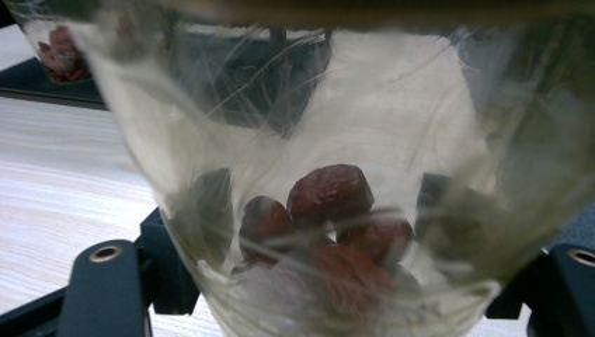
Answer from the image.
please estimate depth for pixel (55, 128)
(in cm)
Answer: Measured from the camera, pixel (55, 128) is 29.8 cm away.
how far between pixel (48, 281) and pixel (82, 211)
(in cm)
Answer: The estimated distance from pixel (82, 211) to pixel (48, 281) is 5.4 cm.
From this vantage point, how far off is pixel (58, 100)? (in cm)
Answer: The distance from the camera to pixel (58, 100) is 33.8 cm.
